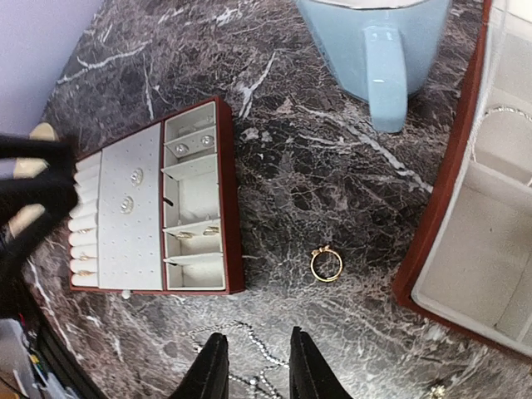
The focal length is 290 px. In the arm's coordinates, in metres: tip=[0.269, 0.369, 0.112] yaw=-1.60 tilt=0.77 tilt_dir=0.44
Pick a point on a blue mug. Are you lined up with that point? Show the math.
Blue mug: pixel (377, 45)
Going straight down, the gripper lands at: (317, 305)
Gap right in the image ≈ 0.053 m
Gap up in the image ≈ 0.111 m
Image right, in the arm's axes = (cos(yaw), sin(yaw)) = (cos(-1.60), sin(-1.60)) = (-0.029, -1.000)
Image up, in the arm's axes = (-sin(yaw), cos(yaw)) = (1.000, -0.029)
Move = gap right * image right + gap up * image up = 0.053 * (-0.029, -1.000) + 0.111 * (1.000, -0.029) = (0.109, -0.056) m
Target = tip + move = (0.269, 0.369) + (0.109, -0.056) = (0.378, 0.313) m
Length of the move = sqrt(0.109^2 + (-0.056)^2) = 0.123 m
Lined up (within 0.02 m)? 0.123 >= 0.02, so no
